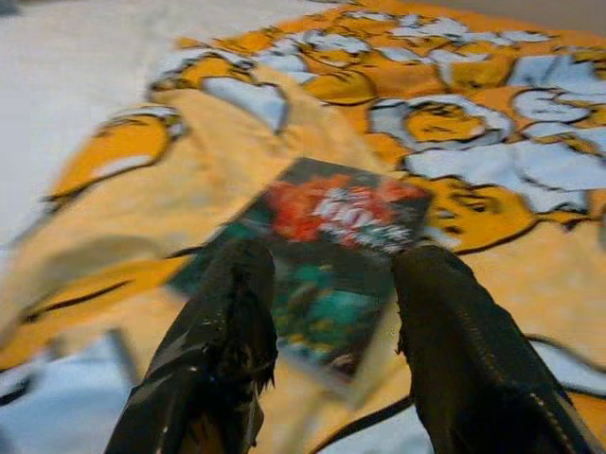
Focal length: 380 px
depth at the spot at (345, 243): 293 millimetres
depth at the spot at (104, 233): 294 millimetres
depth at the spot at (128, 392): 205 millimetres
